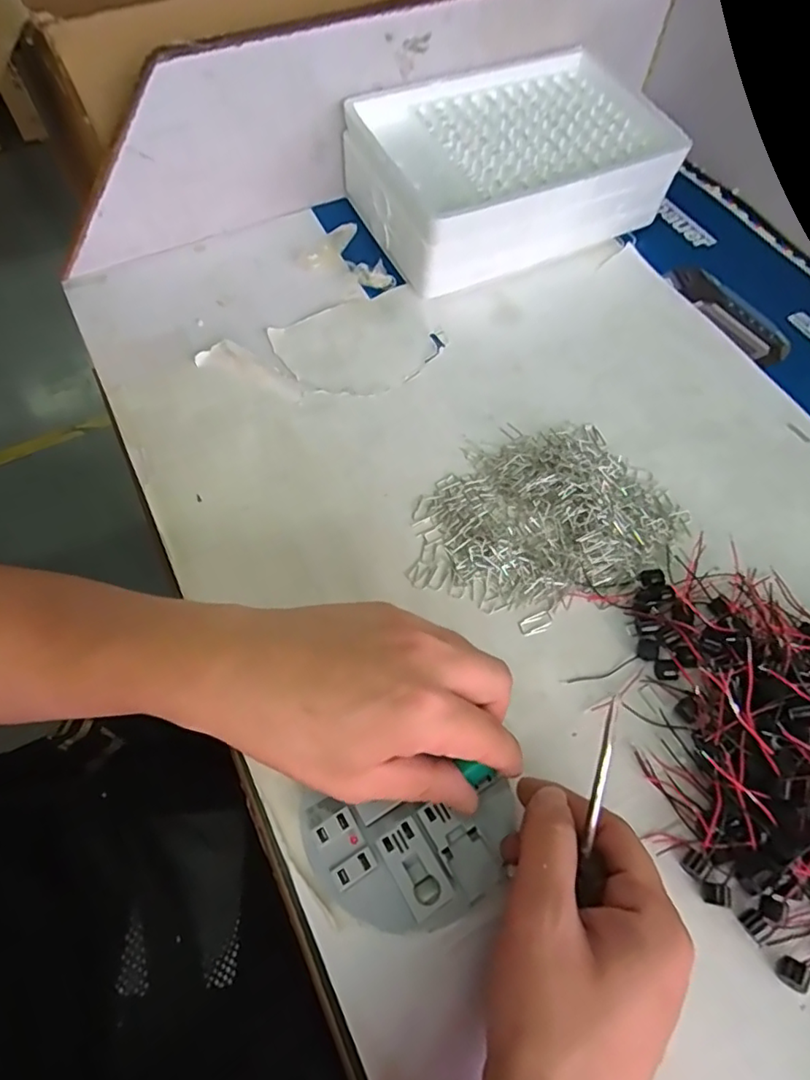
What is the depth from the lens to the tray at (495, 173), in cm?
49.9
